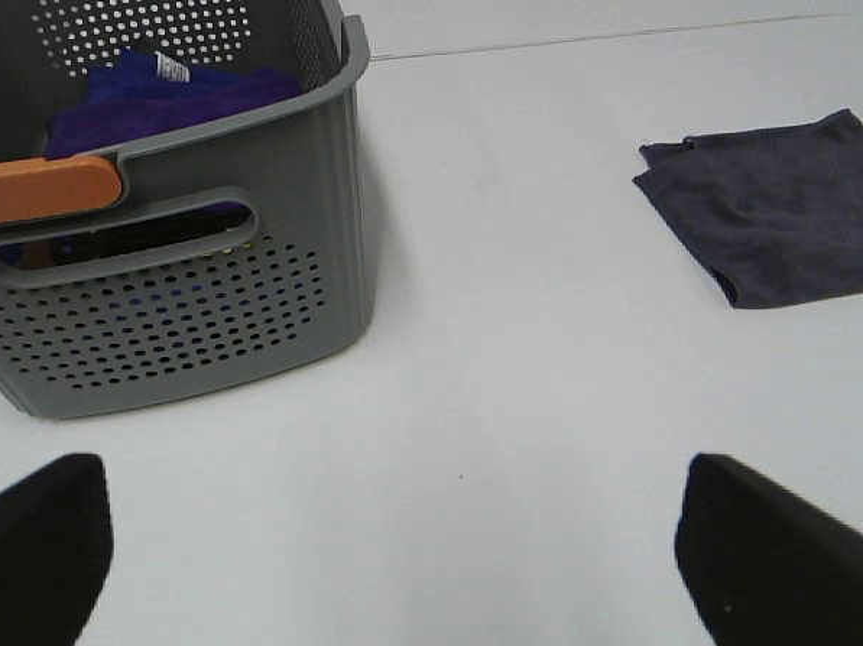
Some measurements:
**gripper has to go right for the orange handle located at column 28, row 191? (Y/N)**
N

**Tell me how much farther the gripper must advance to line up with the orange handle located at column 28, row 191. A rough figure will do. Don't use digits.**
Sixteen centimetres

